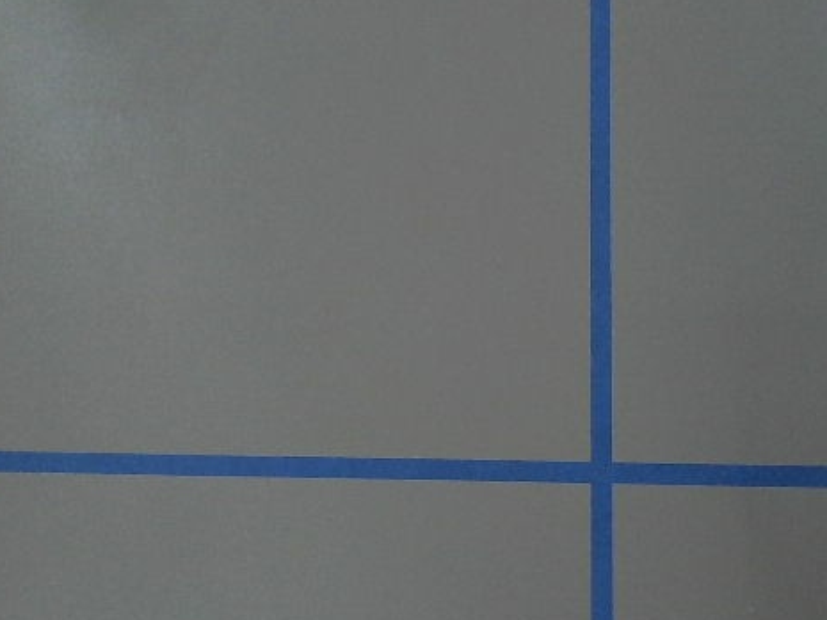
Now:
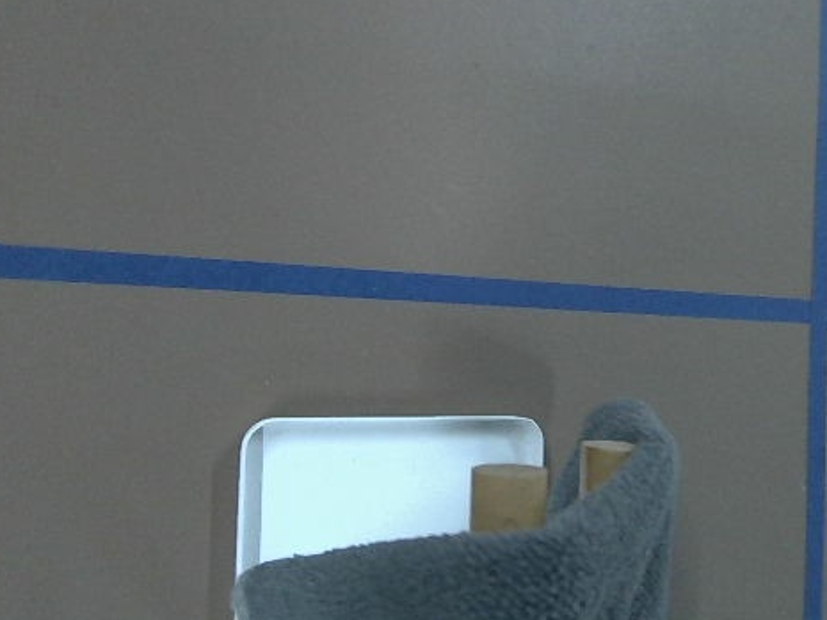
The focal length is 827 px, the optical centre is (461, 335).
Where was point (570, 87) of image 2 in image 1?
out of view
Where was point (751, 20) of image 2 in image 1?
out of view
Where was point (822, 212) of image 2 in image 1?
out of view
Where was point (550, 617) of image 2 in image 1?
out of view
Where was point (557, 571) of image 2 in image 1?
out of view
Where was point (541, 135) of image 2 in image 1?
out of view
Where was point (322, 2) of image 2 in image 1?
out of view
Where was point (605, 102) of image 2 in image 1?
out of view
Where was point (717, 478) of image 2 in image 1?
out of view
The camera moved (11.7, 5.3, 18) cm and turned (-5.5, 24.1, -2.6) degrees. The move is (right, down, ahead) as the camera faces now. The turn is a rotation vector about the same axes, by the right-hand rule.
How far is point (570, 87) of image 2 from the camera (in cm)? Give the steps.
Same point in image 1: out of view, so can't triangulate
Depth by eye ≈ 31.3 cm
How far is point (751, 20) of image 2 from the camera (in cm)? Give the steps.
Same point in image 1: out of view, so can't triangulate
Depth by eye ≈ 34.4 cm
